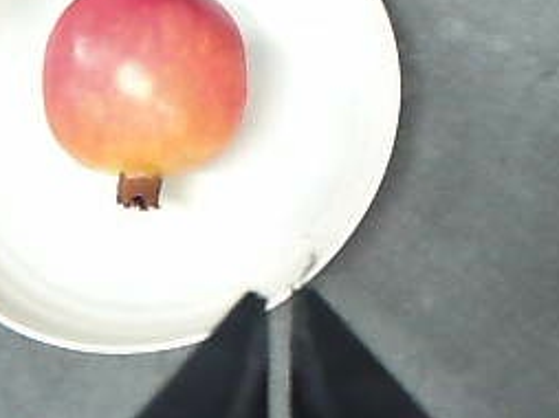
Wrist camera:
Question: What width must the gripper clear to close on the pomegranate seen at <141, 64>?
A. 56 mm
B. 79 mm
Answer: B

